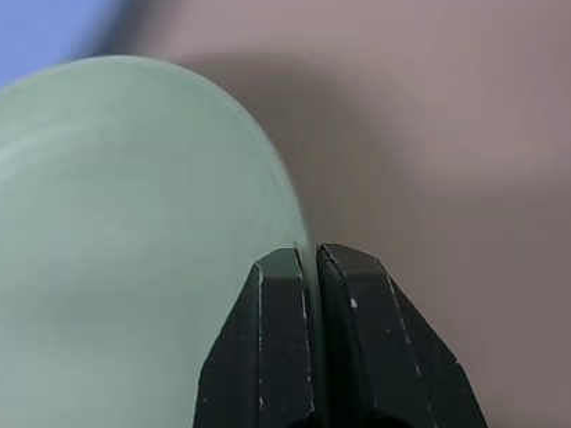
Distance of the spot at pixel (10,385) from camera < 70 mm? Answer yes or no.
No
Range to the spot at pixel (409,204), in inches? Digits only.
5.1
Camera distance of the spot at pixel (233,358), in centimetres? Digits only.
7.0
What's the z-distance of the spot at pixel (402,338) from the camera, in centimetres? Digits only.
7.3
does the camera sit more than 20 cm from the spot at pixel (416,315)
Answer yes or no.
No
